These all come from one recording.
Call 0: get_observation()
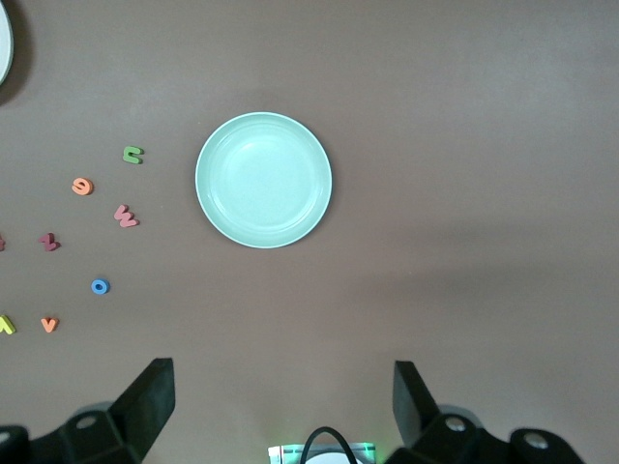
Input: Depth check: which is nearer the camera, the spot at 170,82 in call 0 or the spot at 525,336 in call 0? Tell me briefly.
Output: Closer: the spot at 170,82 in call 0
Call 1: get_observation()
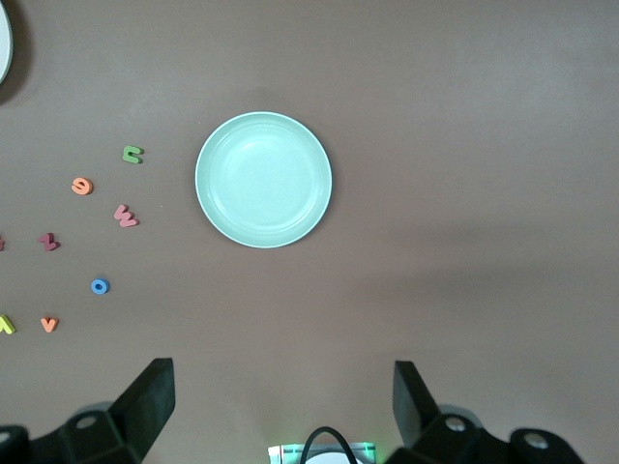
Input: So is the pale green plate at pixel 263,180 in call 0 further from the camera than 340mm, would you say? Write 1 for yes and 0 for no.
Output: 1
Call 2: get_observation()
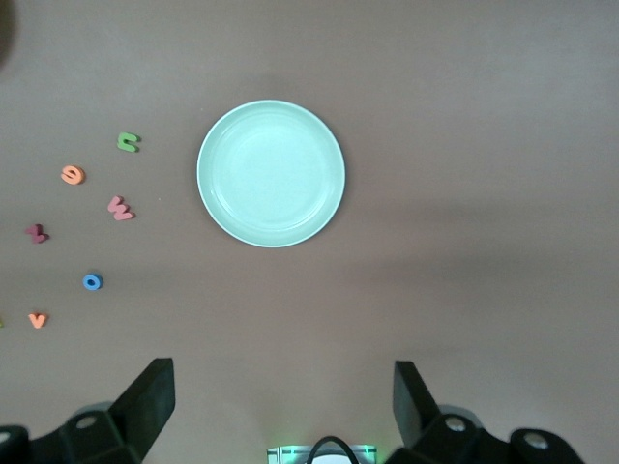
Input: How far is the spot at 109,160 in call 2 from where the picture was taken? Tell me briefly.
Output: About 520mm from the camera.
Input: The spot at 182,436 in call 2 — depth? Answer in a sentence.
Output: It's about 657mm away.
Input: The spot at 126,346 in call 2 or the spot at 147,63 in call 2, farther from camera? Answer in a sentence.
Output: The spot at 126,346 in call 2 lies farther out.
